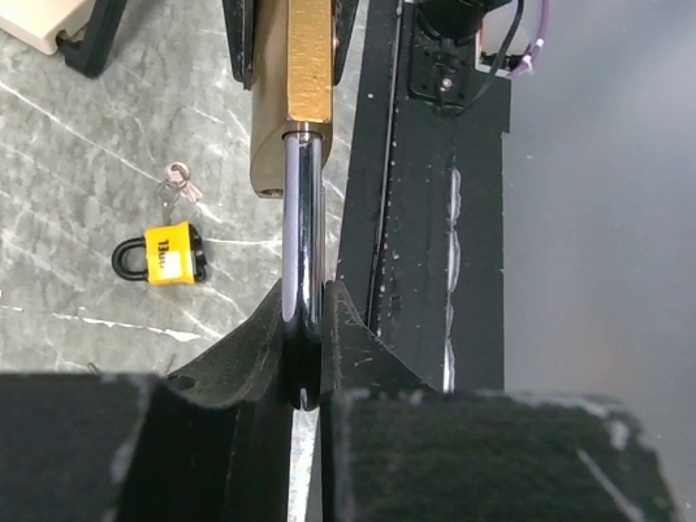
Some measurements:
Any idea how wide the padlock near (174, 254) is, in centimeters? 4.4 cm
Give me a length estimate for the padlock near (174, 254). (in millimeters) 70 mm
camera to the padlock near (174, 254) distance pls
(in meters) 0.387 m
